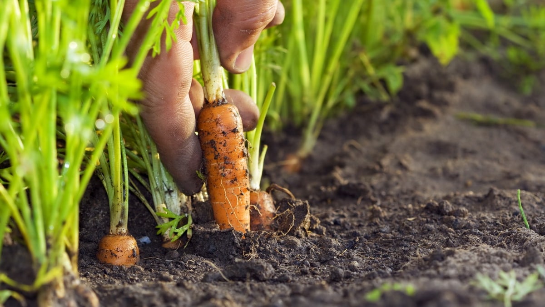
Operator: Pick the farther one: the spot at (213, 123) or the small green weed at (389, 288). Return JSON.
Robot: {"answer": "spot at (213, 123)"}
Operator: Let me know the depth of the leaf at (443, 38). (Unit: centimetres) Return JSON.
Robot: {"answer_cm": 59.7}
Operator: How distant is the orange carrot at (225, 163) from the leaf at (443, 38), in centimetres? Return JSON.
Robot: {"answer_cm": 26.7}
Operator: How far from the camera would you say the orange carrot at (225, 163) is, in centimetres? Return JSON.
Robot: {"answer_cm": 39.3}
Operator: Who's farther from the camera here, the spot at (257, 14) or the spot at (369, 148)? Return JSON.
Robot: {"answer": "spot at (369, 148)"}
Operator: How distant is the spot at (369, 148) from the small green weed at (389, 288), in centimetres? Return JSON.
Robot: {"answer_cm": 27.1}
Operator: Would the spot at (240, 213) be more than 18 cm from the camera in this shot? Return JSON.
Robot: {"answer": true}
